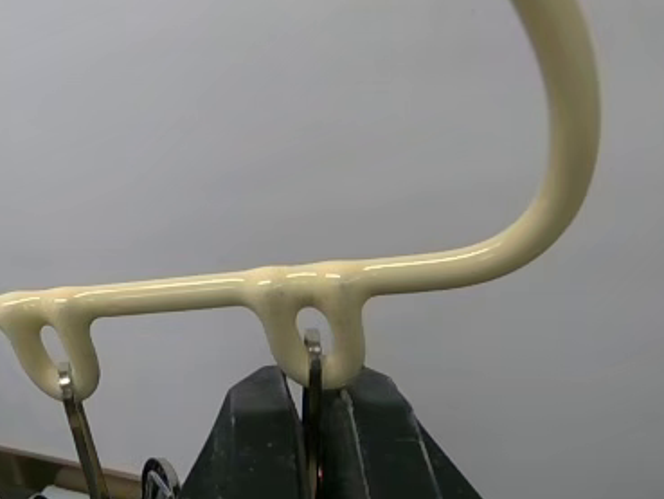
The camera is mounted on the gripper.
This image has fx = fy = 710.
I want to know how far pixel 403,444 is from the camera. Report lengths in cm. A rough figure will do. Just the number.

7

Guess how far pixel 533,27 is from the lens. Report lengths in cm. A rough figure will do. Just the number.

7

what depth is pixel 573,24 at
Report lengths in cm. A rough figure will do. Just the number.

7

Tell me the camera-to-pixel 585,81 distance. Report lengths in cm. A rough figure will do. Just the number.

7

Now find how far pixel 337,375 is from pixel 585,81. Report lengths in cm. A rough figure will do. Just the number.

4

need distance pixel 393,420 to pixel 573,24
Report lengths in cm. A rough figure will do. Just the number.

4

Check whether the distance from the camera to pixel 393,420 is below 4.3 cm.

No

